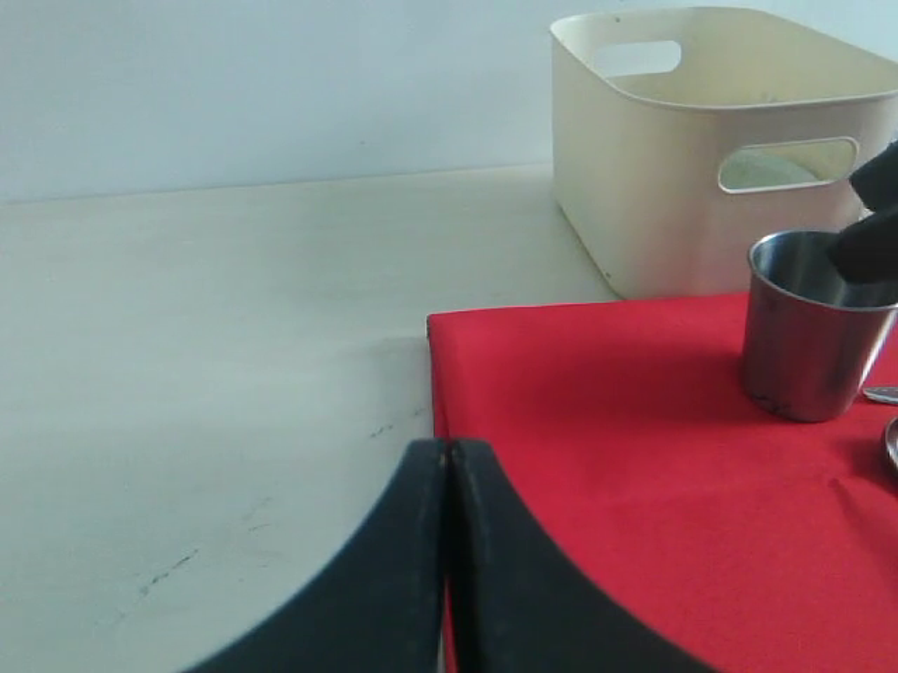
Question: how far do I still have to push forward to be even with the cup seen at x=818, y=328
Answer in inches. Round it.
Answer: ~9 in

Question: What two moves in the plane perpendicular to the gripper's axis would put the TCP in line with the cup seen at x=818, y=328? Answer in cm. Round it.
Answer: right 18 cm, down 6 cm

